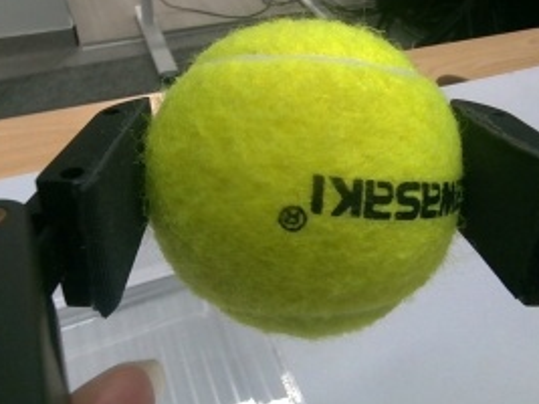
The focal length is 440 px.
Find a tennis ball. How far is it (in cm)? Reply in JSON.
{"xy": [303, 140], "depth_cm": 8.0}
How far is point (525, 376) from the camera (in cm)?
25.1
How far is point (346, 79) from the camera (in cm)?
8.2
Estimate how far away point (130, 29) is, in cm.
177.1
